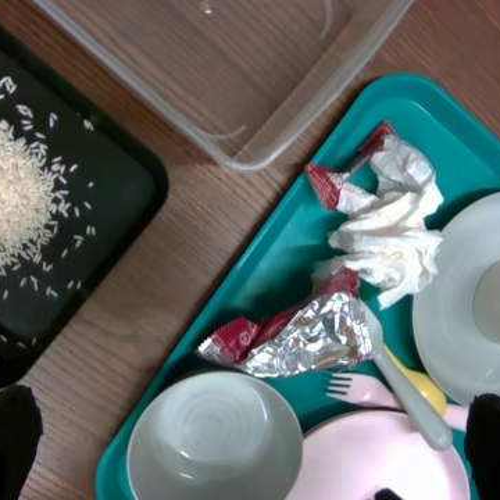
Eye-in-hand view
Prompt: Is the pinkish white plate at 368,456 left or right of the fingertips from this viewpoint?
A) left B) right
Response: B

Prompt: With a reach of 10cm from the fingertips, would the gripper be unable to touch the white bowl at 217,432 without moving the arm?
A) Yes B) No
Response: A

Prompt: With a reach of 10cm from the fingertips, would the gripper be unable to touch the yellow spoon at 421,381 without moving the arm?
A) No B) Yes
Response: B

Prompt: Looking at the photo, should the gripper move up or down to increase its distance from the pinkish white plate at 368,456?
A) up B) down
Response: A

